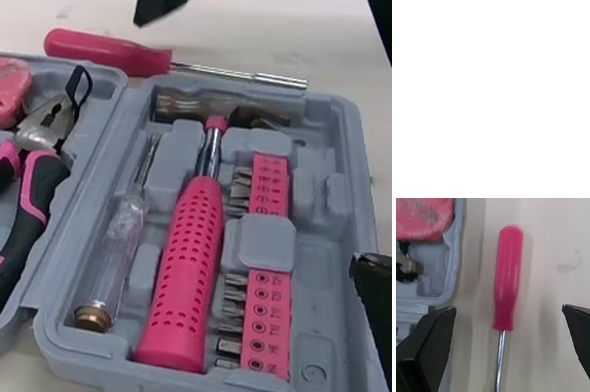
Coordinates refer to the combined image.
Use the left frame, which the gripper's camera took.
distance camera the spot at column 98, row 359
17.3cm
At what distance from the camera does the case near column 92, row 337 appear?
18.1cm
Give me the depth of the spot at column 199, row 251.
21.5cm
